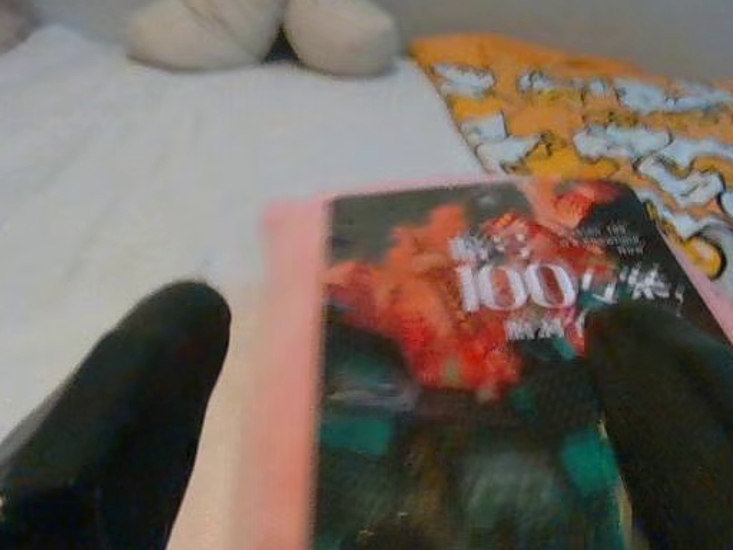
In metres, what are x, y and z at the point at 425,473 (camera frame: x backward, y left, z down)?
(-0.180, -0.018, 0.060)

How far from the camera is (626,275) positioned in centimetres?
23.9

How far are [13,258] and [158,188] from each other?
164 mm

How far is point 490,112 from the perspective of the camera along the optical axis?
2.816 ft

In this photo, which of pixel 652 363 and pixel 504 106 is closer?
pixel 652 363

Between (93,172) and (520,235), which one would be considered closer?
(520,235)

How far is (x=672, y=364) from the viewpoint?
0.077 meters

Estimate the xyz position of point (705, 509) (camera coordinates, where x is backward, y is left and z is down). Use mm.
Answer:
(-69, -39, 27)

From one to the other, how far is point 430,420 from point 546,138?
67.1 centimetres

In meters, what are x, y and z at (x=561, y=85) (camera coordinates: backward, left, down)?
(-0.989, -0.331, -0.321)

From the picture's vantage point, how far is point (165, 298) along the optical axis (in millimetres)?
92

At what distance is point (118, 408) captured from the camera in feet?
0.211

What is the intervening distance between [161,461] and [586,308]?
0.611ft

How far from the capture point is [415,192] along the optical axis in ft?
0.943

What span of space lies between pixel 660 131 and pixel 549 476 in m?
0.808

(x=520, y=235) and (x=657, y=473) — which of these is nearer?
(x=657, y=473)

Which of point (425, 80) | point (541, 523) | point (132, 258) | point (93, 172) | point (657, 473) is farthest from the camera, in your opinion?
point (425, 80)

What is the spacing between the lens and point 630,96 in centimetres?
97.2

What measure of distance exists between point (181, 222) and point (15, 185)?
0.185 metres

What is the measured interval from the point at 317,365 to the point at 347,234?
73mm

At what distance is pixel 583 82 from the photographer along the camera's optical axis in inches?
40.01

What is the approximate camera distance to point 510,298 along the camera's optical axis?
9.19 inches

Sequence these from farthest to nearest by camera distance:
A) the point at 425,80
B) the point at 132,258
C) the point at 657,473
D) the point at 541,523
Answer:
1. the point at 425,80
2. the point at 132,258
3. the point at 541,523
4. the point at 657,473
